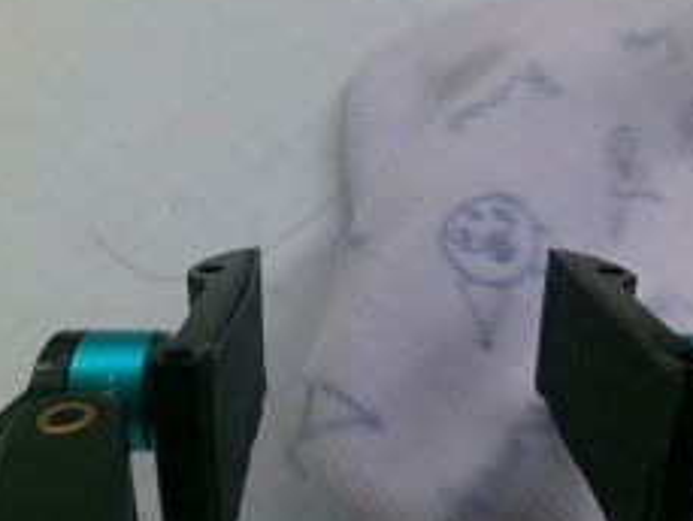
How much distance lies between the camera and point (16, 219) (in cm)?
18.2

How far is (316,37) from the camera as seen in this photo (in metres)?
0.238

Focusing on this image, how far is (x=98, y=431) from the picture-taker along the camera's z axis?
67 millimetres

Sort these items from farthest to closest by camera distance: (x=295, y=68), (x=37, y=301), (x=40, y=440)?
(x=295, y=68) → (x=37, y=301) → (x=40, y=440)

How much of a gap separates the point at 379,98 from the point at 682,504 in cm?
16.2

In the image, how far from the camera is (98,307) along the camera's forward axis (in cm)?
17.1

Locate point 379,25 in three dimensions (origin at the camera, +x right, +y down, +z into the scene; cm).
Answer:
(1.2, -8.8, 24.7)

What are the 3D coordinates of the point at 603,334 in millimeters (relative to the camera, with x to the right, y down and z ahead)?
(34, 10, 88)

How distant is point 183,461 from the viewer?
0.076 metres

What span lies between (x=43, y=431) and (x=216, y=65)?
0.179 m

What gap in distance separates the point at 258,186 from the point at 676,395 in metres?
0.147

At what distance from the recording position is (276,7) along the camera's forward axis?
24.5cm

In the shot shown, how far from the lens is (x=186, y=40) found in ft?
0.752

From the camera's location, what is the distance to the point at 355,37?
0.791 ft

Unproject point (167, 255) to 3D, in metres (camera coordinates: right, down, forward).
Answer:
(-0.049, -0.001, 0.181)

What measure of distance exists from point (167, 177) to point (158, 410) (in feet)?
0.434

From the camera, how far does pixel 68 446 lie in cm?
6.5

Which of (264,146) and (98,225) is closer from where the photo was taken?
(98,225)

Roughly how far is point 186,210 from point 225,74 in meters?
0.058

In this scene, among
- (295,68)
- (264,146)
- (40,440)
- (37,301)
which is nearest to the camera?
(40,440)

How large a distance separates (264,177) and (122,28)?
82 millimetres

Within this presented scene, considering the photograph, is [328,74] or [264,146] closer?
[264,146]

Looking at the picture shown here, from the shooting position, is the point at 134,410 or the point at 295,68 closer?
the point at 134,410
